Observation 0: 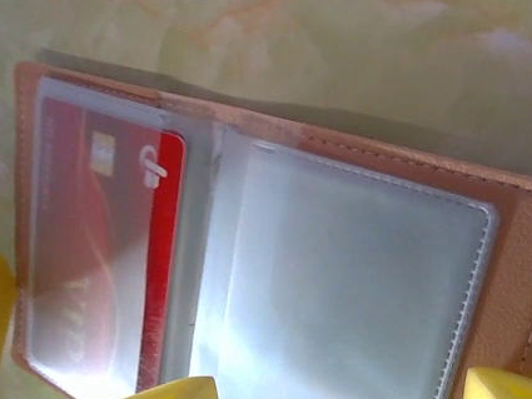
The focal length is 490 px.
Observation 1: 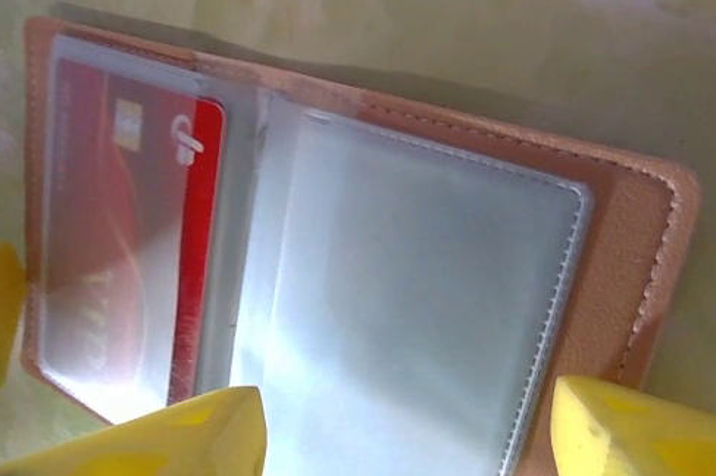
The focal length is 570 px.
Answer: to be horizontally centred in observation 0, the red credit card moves right.
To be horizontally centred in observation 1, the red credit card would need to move right.
